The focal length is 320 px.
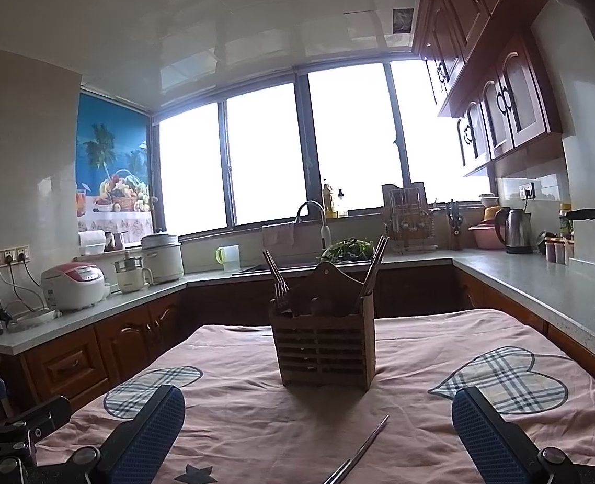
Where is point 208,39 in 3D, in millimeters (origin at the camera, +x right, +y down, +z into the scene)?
(-574, -1321, 1720)

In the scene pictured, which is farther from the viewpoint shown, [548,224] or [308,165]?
[308,165]

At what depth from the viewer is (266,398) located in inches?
17.10

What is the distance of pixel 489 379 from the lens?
0.37 metres

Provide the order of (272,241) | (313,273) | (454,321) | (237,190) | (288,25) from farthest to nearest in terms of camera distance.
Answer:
1. (237,190)
2. (272,241)
3. (288,25)
4. (454,321)
5. (313,273)

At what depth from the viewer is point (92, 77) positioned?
1694 millimetres

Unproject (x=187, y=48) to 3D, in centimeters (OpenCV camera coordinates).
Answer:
(-72.4, -130.3, 176.3)

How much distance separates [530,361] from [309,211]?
1.88 meters

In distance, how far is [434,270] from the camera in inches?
55.93

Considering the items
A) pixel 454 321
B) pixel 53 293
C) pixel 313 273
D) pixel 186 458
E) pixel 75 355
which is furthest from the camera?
pixel 53 293

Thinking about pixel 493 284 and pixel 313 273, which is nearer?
pixel 313 273

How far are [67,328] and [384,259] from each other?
1.49 meters

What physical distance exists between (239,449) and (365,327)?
0.23 metres

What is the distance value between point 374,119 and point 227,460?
7.673 feet

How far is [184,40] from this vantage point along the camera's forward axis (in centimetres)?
165.2

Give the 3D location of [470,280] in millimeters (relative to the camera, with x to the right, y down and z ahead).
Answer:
(667, 131, 1114)

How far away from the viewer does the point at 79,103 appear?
1728mm

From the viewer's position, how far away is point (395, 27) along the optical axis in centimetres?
172.9

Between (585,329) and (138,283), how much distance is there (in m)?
1.89

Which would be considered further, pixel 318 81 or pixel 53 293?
pixel 318 81

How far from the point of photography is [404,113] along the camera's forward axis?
7.098ft

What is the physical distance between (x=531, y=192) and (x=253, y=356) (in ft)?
5.51

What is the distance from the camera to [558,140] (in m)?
0.83
